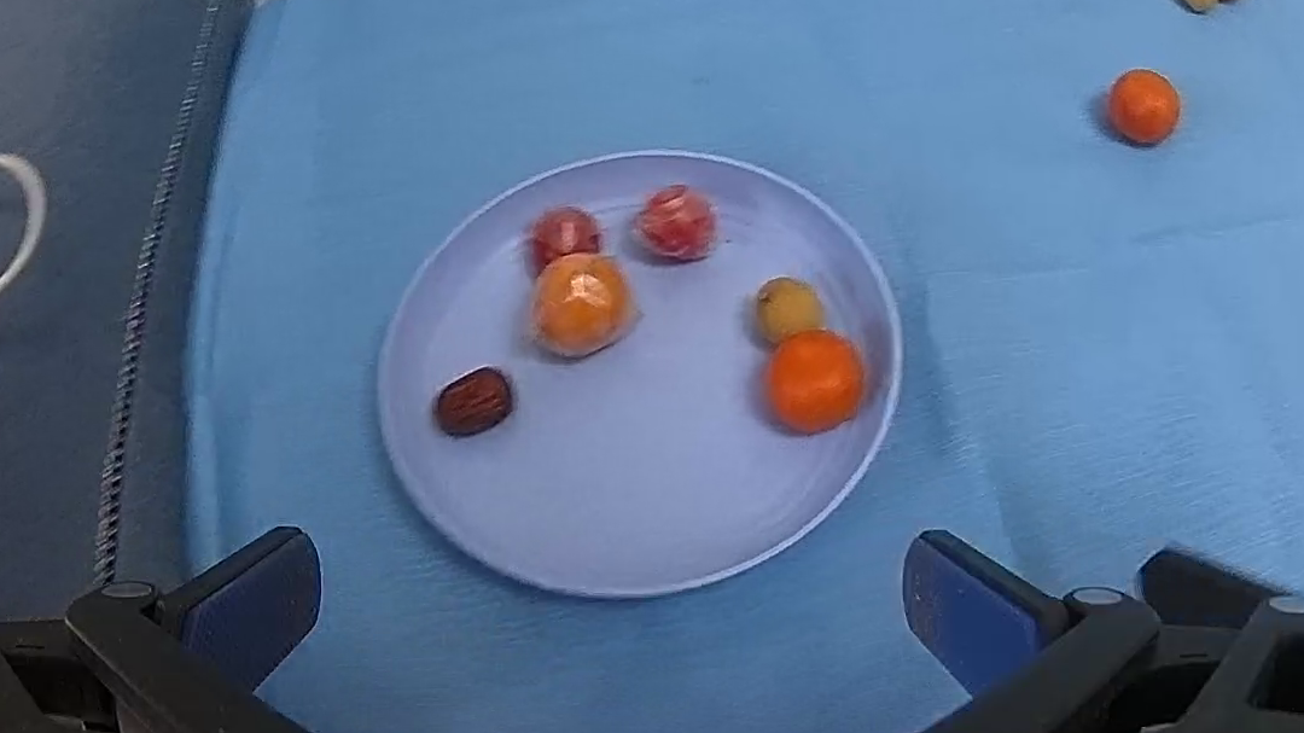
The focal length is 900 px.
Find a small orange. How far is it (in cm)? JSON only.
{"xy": [814, 377], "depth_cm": 31.9}
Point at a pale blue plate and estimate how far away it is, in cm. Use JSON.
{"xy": [640, 470], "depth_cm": 33.4}
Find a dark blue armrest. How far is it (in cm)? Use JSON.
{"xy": [3, 464], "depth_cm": 25.8}
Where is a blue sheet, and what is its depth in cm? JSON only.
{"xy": [1150, 349], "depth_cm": 32.6}
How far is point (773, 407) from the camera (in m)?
0.339
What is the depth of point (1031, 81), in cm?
41.9
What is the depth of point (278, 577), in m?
0.123
